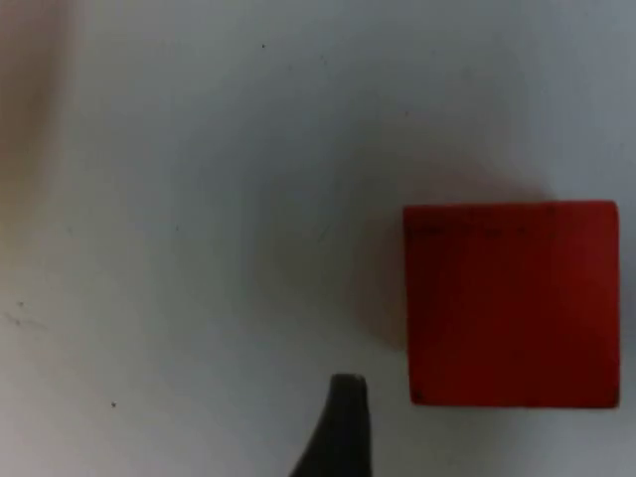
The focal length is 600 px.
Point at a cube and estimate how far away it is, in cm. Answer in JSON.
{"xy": [512, 304], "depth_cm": 14.6}
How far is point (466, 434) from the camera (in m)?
0.197
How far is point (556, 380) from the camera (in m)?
0.145
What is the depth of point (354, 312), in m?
0.201
